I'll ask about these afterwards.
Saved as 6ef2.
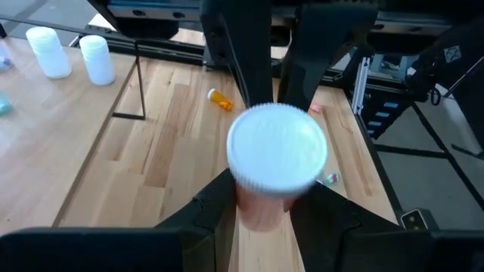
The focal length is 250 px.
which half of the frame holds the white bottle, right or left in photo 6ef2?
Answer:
left
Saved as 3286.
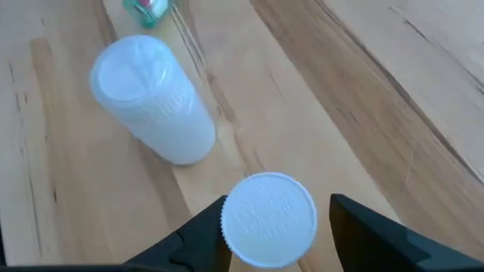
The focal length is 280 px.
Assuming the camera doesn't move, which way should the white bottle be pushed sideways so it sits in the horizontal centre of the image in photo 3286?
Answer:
right
